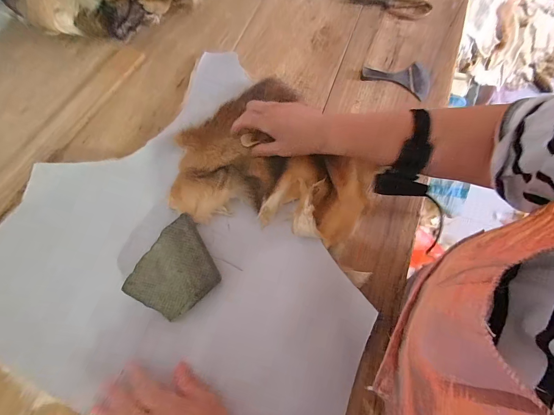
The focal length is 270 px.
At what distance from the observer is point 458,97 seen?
1103 mm

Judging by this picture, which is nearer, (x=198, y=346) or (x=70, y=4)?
(x=198, y=346)

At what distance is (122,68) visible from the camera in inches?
20.54

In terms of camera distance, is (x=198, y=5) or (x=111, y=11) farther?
(x=198, y=5)

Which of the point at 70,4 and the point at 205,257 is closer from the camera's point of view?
the point at 205,257

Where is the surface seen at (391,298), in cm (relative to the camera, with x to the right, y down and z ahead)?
(16.8, 13.4, 40.1)

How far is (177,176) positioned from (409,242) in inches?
14.80

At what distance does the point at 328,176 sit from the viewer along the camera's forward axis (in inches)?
16.86

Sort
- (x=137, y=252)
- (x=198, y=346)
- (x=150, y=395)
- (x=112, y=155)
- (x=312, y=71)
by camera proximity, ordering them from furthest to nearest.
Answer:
1. (x=312, y=71)
2. (x=112, y=155)
3. (x=137, y=252)
4. (x=198, y=346)
5. (x=150, y=395)

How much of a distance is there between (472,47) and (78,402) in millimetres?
1440

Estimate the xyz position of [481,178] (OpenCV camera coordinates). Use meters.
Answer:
(0.267, -0.038, 0.356)

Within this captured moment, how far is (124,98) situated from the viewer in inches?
19.90

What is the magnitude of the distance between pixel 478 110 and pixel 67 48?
2.315ft

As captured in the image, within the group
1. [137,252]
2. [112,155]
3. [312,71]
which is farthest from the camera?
[312,71]

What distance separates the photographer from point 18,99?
503mm

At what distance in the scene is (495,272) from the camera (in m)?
0.186

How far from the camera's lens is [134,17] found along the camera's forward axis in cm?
55.2

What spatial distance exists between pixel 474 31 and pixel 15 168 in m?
1.386

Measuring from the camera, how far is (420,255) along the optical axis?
1168 mm

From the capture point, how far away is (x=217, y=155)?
44.6cm

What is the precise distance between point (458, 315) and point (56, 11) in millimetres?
754

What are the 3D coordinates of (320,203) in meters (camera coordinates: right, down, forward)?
(0.067, -0.005, 0.416)

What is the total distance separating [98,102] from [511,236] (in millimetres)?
635
